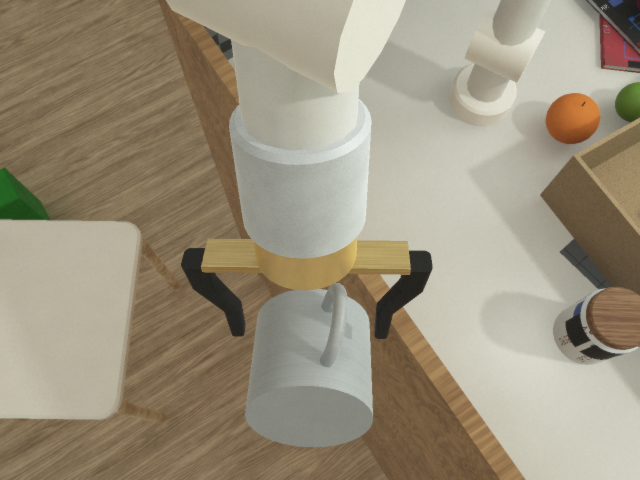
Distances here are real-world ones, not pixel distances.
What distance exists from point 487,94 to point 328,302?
0.56 meters

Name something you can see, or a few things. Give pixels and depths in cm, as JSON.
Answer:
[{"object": "mug", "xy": [309, 373], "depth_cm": 38.9}]

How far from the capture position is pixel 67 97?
2.00m

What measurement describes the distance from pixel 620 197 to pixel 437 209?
0.883 ft

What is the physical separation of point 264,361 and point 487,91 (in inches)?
23.68

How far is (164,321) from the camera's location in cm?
173.4

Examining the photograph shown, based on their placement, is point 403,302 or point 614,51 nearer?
point 403,302

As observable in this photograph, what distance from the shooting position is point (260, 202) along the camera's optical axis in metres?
0.28

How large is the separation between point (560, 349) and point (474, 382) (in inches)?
4.83

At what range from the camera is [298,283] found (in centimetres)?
32.5

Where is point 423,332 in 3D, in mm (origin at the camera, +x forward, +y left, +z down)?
(786, -139, 125)

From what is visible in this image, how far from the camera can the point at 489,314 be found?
0.80 metres

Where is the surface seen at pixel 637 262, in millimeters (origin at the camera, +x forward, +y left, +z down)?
(736, -400, 28)

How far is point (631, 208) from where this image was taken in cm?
84.8

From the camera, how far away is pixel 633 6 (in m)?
0.95

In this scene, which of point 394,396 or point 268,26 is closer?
point 268,26

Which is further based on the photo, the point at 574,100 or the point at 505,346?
the point at 574,100

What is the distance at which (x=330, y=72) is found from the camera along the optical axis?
0.21 meters
